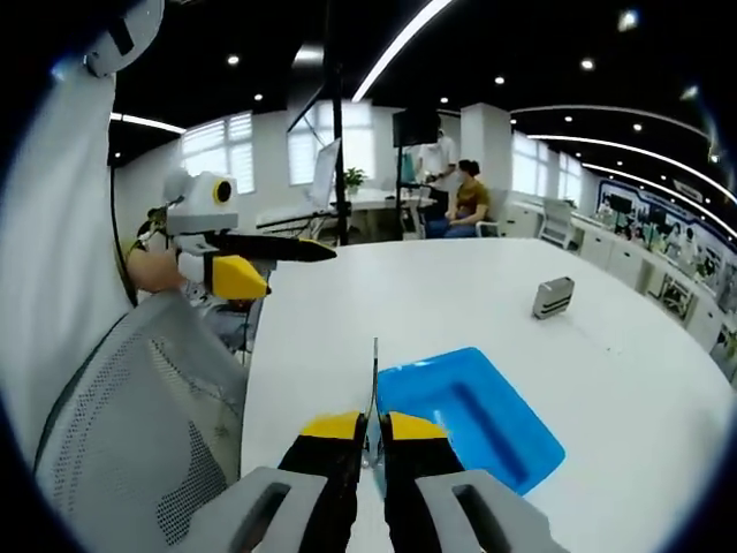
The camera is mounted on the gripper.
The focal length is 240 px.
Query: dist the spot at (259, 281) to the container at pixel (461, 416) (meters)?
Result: About 0.233 meters
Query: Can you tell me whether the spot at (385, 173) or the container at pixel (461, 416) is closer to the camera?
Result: The container at pixel (461, 416)
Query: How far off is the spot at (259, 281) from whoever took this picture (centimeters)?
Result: About 14.1 centimeters
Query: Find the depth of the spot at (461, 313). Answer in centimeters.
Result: About 41.4 centimeters
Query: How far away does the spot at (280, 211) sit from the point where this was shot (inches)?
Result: About 32.8 inches
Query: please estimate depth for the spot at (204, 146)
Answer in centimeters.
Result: About 284.0 centimeters
